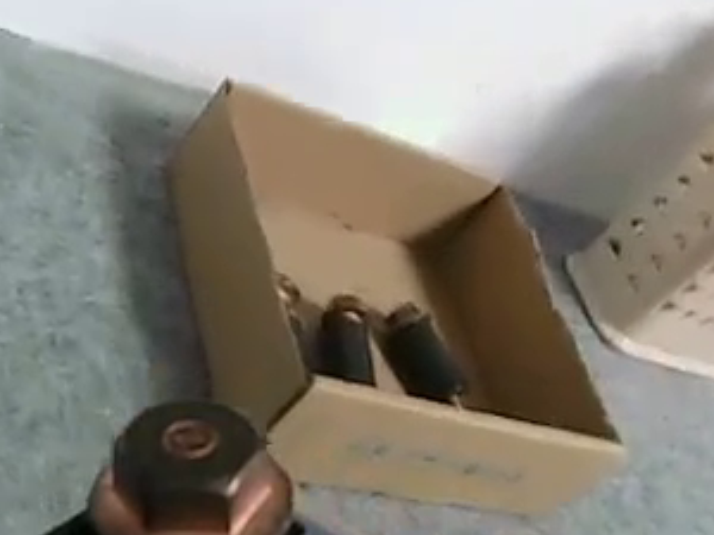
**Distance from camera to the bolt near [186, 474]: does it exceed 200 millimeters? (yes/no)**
No.

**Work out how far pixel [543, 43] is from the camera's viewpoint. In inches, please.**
21.7 inches.

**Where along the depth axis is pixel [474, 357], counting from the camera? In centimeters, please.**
49.0 centimeters.

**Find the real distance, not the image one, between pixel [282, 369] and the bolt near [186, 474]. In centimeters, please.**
23.2 centimeters.

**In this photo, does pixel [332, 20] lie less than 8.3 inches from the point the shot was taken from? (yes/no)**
No.

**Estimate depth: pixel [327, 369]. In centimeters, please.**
40.8 centimeters.

